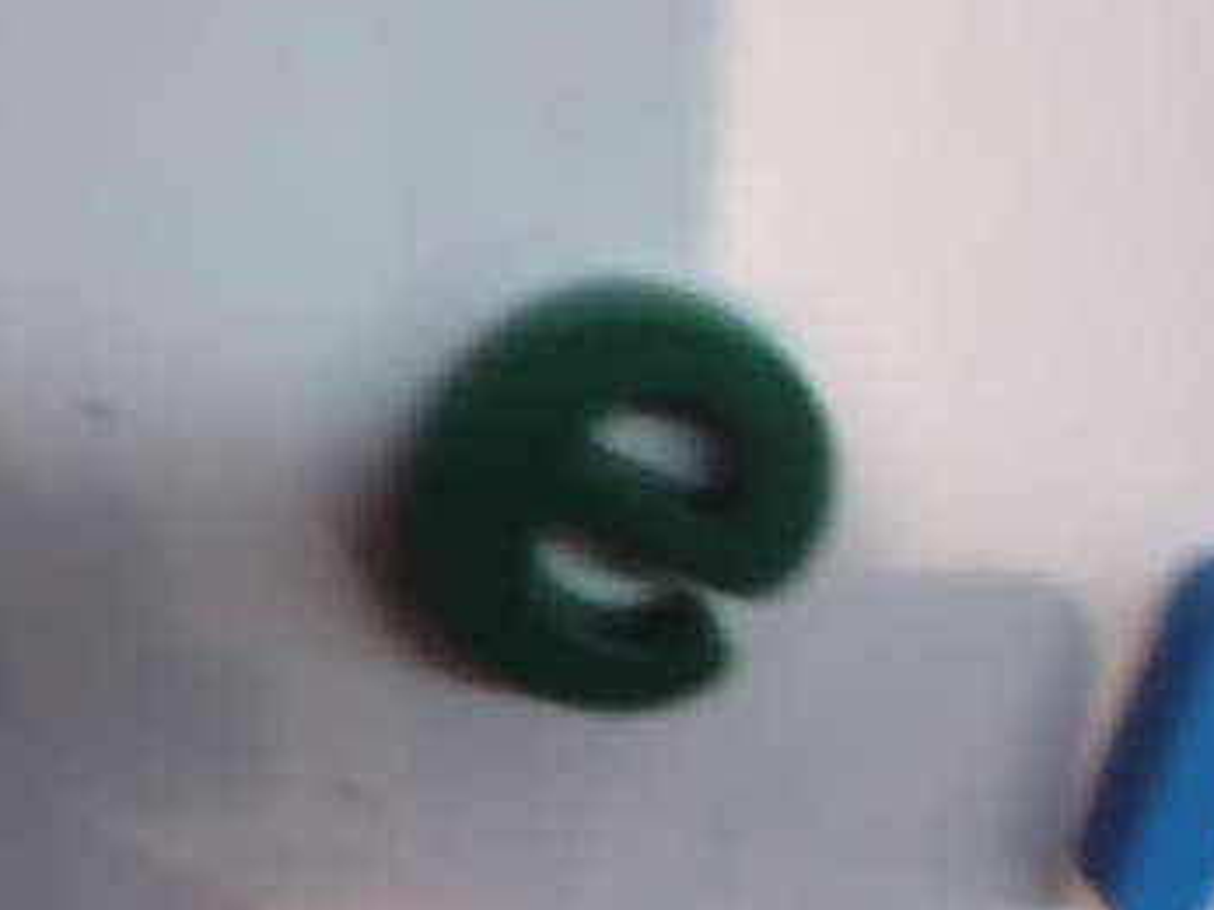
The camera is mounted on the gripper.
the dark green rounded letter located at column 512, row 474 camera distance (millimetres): 78
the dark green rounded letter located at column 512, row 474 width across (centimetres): 1.9
